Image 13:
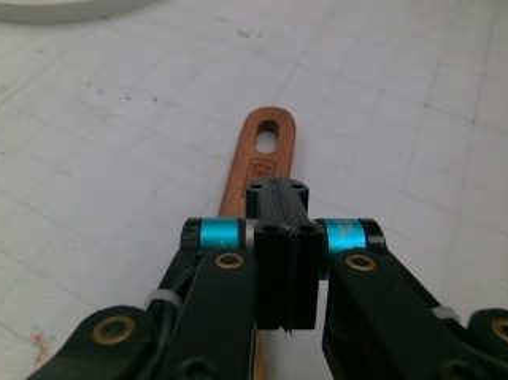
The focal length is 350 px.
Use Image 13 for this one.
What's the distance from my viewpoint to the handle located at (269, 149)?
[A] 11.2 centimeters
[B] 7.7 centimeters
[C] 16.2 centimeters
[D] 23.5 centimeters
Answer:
[C]
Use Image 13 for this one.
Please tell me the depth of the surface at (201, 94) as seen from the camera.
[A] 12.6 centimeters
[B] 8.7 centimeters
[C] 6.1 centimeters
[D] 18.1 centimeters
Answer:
[D]
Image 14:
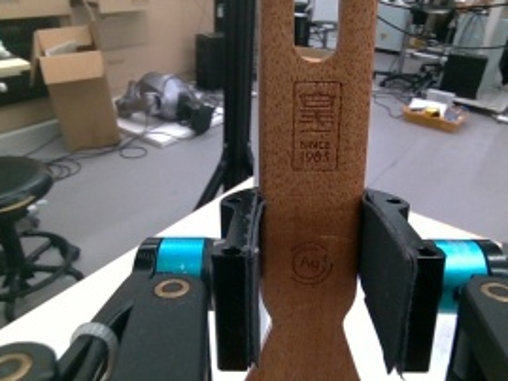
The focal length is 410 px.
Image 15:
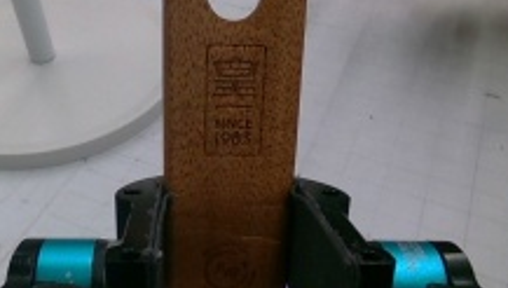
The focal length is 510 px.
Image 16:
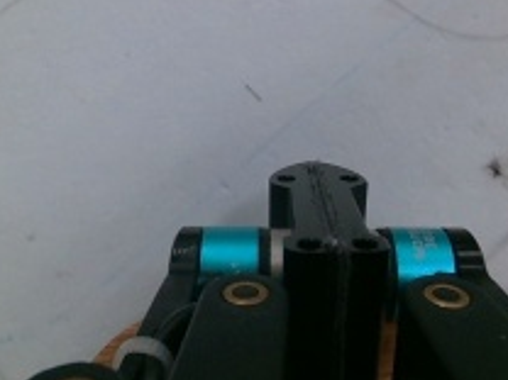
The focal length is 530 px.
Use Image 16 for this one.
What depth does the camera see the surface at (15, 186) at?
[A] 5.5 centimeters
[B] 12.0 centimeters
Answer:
[B]
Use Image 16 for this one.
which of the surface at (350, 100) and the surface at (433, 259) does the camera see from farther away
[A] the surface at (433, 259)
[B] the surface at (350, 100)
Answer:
[B]
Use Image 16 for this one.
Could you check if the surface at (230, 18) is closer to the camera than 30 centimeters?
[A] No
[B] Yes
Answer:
[B]
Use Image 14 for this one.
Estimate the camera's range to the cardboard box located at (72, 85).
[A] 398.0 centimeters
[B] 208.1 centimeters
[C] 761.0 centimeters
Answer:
[B]
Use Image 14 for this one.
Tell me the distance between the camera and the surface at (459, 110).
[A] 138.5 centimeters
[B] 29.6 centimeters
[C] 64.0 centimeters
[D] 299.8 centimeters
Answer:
[D]
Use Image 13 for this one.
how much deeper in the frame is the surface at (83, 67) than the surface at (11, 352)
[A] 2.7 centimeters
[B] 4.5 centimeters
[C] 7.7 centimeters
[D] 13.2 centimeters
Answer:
[C]
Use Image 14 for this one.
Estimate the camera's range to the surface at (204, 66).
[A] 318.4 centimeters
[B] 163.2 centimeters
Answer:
[A]
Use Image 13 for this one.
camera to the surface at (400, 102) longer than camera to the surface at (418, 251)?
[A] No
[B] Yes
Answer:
[B]
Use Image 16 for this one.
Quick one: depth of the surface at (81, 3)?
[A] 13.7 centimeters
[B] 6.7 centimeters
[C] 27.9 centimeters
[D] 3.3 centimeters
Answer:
[A]
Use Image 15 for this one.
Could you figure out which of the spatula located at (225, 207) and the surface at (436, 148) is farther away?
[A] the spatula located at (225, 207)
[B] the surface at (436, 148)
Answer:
[B]
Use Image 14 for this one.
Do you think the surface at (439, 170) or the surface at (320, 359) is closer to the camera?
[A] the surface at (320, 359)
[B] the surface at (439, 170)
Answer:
[A]
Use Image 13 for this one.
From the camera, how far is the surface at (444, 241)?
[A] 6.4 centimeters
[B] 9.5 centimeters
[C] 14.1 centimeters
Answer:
[C]
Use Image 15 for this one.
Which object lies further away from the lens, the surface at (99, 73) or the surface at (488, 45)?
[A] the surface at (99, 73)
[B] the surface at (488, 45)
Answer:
[B]
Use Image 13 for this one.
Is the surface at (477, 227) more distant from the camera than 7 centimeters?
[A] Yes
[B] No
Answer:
[A]
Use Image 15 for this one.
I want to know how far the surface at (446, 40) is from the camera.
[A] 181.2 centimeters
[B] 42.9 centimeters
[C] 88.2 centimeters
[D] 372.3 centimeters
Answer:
[B]
